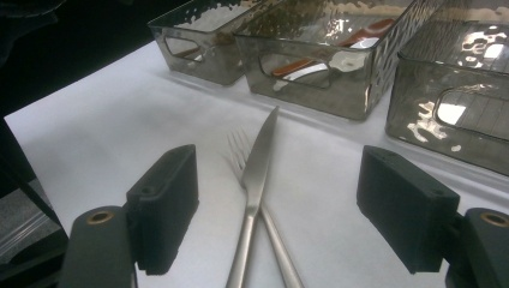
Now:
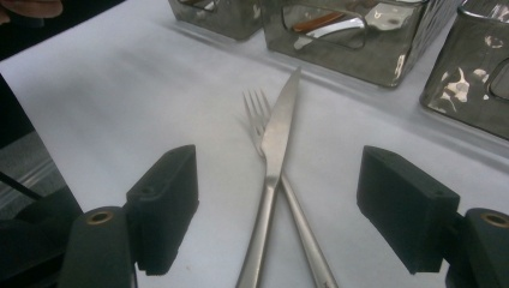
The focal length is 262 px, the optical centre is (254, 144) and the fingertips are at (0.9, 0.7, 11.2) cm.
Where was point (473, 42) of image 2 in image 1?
[415, 79]
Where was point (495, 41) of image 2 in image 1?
[431, 77]
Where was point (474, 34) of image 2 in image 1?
[414, 72]
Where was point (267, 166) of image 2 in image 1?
[248, 196]
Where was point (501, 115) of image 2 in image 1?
[454, 140]
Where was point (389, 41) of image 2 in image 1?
[351, 80]
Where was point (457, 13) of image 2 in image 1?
[398, 57]
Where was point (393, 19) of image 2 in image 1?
[350, 63]
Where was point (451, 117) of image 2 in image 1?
[414, 143]
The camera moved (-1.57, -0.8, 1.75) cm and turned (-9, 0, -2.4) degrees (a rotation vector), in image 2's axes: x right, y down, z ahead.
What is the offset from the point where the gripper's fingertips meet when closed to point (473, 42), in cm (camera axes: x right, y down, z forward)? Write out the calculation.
In image 1: (415, 79)
Lens distortion: small
With the camera's turn undone = (415, 79) rotated by (9, 0, 2.4) degrees = (427, 41)
Shift in x = 427 - 473 = -46 px
Pixels from centre = 427 - 254 = 173 px
Depth = (focal length · move right - pixels from centre · move ahead) / shift = (262 · (-1.57) - 173 · 1.75) / (-46) = (-411.34 - 302.75) / (-46) = -714.09 / (-46) = 15.5 cm
Right of the camera ≈ 13.1 cm
Down from the camera ≈ -6.1 cm
Offset = (right, down, depth) - fingertips = (13.1, -6.1, 15.5) - (0.9, 0.7, 11.2) = (12.2, -6.8, 4.3) cm
Between the fingers? no
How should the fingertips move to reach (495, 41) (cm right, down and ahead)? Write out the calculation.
In image 1: (431, 77)
Lens distortion: small
With the camera's turn undone = (431, 77) rotated by (9, 0, 2.4) degrees = (444, 39)
Shift in x = 444 - 495 = -51 px
Pixels from centre = 444 - 254 = 190 px
Depth = (focal length · move right - pixels from centre · move ahead) / shift = (262 · (-1.57) - 190 · 1.75) / (-51) = (-411.34 - 332.5) / (-51) = -743.84 / (-51) = 14.6 cm
Right of the camera = (x - centre x) · depth / focal length = (495 - 254) · 14.6 / 262 = 13.4 cm
Down from the camera = (y - centre y) · depth / focal length = (41 - 144) · 14.6 / 262 = -5.7 cm
Offset = (right, down, depth) - fingertips = (13.4, -5.7, 14.6) - (0.9, 0.7, 11.2) = (12.5, -6.4, 3.4) cm
Between the fingers? no
